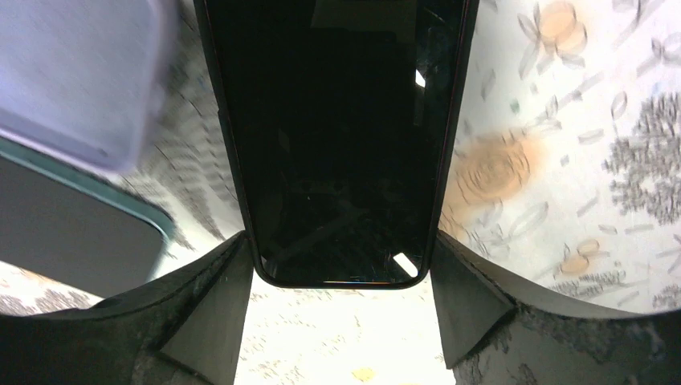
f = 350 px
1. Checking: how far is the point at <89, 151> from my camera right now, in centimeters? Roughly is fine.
13 cm.
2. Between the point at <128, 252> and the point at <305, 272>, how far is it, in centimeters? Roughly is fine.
9 cm.
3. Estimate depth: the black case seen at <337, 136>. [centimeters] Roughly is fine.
11 cm.
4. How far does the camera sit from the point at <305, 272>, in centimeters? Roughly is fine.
14 cm.
